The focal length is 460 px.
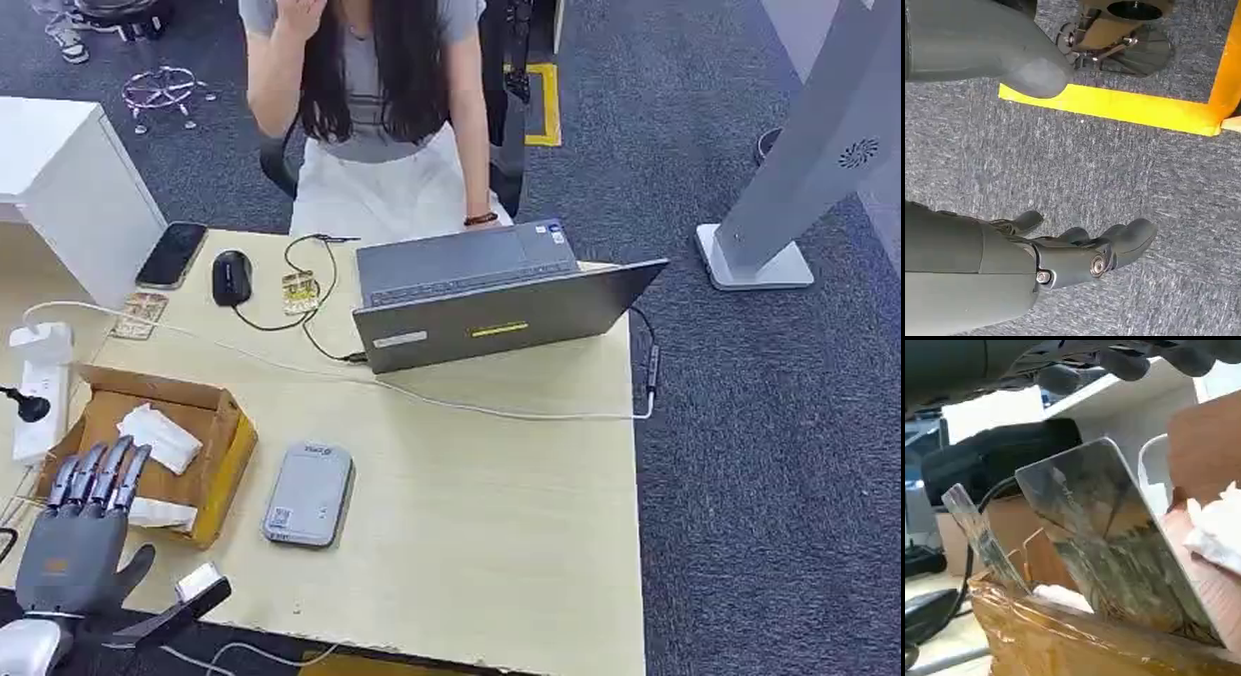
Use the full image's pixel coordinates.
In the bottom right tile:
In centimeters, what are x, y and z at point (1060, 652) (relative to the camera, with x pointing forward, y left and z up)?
(15.7, 0.4, -4.8)

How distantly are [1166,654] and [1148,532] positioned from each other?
0.101ft

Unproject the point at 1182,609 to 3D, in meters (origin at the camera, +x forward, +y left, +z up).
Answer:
(0.095, -0.023, -0.021)

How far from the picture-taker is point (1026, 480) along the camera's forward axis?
12.2 cm

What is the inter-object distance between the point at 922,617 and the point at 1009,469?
352mm

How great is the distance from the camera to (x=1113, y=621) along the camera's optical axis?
0.124m

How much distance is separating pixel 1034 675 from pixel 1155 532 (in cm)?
12.0

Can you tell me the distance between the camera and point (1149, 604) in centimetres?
10.5

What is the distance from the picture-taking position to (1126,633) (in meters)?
0.116

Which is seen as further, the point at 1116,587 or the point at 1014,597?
the point at 1014,597

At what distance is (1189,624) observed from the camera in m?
0.097

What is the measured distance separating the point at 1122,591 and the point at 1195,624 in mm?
23

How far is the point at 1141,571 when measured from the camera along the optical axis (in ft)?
0.328

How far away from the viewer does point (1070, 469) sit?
0.332 feet

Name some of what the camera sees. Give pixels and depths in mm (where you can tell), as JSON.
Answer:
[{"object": "shiny card", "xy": [1116, 536], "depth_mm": 101}, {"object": "thinner clear card", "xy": [978, 532]}]

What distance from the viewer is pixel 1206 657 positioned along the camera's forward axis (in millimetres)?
90
